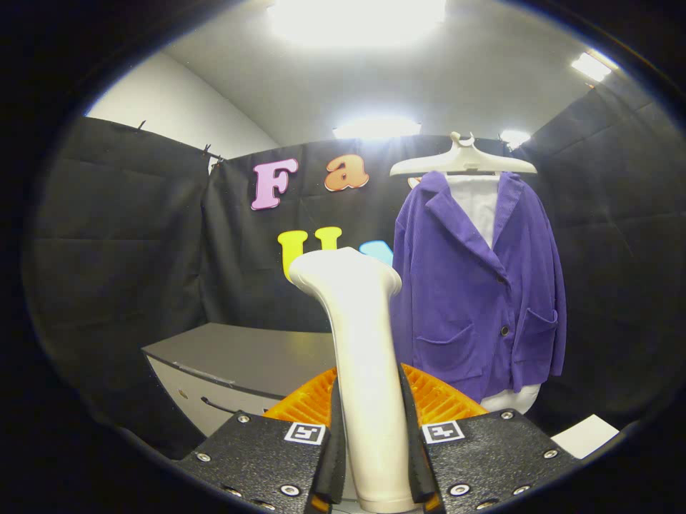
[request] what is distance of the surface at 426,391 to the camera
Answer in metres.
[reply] 0.094 m.
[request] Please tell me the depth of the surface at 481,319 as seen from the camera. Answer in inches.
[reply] 15.8 in.
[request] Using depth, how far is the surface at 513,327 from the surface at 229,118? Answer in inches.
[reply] 99.1 in.
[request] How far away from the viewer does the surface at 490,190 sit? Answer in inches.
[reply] 17.4 in.
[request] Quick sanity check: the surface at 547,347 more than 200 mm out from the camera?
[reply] Yep.
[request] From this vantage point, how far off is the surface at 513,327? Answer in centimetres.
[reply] 36.8 cm.
